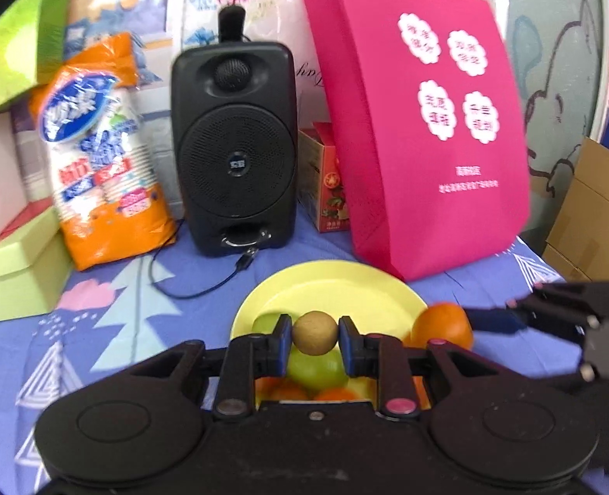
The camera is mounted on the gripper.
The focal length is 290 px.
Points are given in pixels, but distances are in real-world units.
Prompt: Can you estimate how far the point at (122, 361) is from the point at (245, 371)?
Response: 21.1 centimetres

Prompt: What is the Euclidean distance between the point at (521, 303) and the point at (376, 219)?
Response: 15.8 centimetres

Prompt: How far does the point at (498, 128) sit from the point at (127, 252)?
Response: 51.9 centimetres

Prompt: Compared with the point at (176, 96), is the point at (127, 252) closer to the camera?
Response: no

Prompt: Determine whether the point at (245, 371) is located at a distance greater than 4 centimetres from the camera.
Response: yes

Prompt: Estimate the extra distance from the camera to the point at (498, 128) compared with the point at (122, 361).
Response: 10.7 centimetres

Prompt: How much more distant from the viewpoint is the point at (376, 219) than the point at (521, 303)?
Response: 12.3 centimetres

